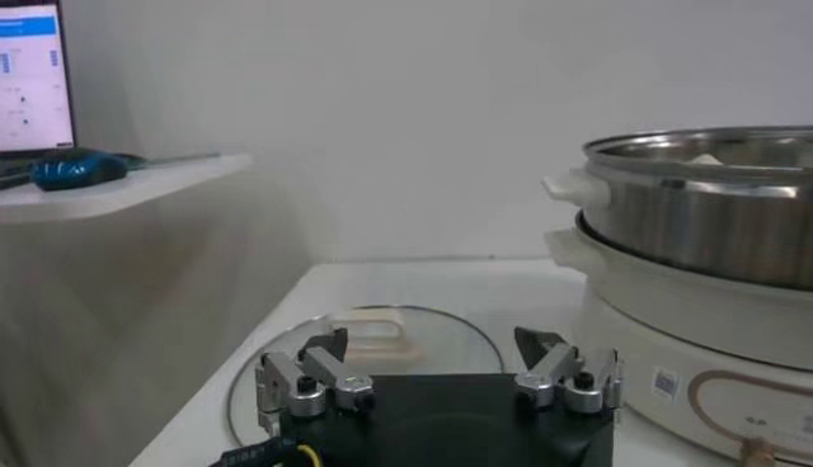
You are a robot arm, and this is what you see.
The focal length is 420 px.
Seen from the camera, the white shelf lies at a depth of 0.344 meters.
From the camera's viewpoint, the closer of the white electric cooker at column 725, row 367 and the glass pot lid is the white electric cooker.
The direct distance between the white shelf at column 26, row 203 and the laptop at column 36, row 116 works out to 0.442 meters.
